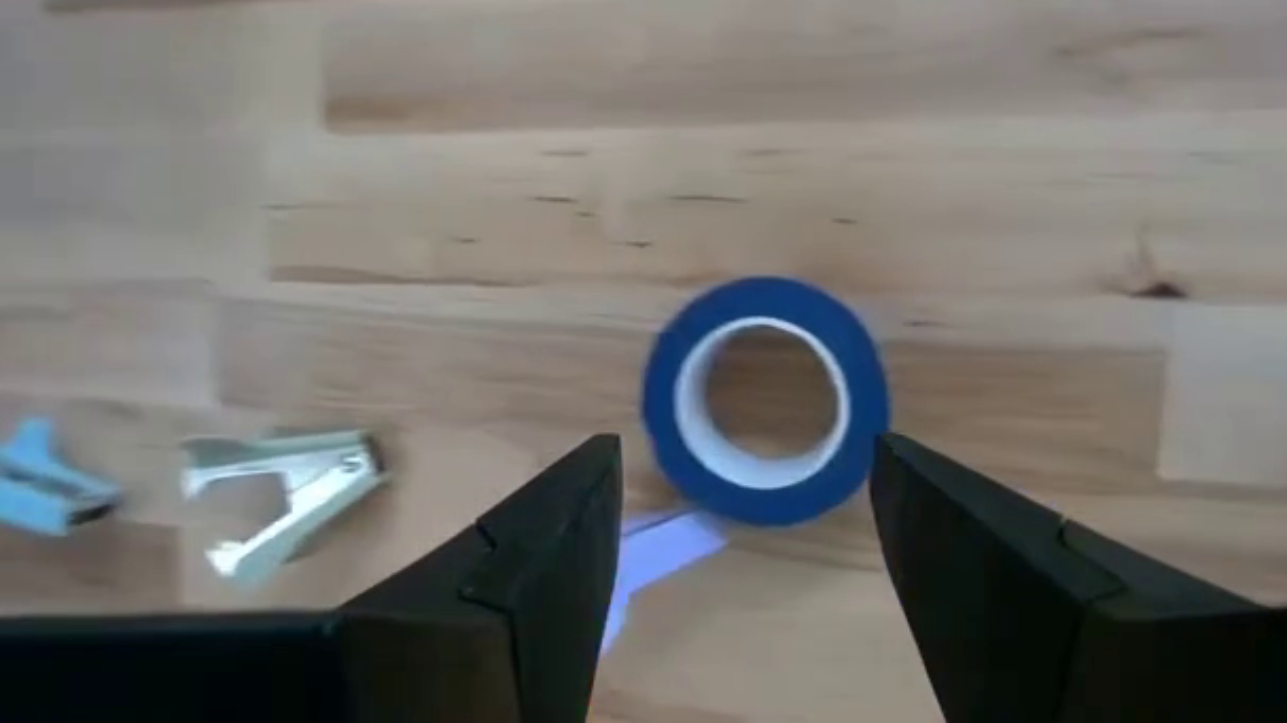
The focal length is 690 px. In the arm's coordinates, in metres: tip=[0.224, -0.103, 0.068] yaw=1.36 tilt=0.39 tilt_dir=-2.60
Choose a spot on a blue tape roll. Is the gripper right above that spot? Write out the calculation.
Blue tape roll: pixel (766, 490)
Spot straight below the gripper: (814, 388)
Gap right in the image ≈ -0.009 m
Gap up in the image ≈ -0.022 m
Image right, in the arm's axes = (cos(yaw), sin(yaw)) = (cos(1.36), sin(1.36)) = (0.209, 0.978)
Image up, in the arm's axes = (-sin(yaw), cos(yaw)) = (-0.978, 0.209)
Move = gap right × image right + gap up × image up = -0.009 × (0.209, 0.978) + (-0.022) × (-0.978, 0.209) = (0.020, -0.013) m
Target = tip + move = (0.224, -0.103) + (0.020, -0.013) = (0.244, -0.116) m
Distance to move = √(0.020² + (-0.013)²) = 0.024 m
Lined up (within 0.02 m)? 0.024 ≥ 0.02, so no
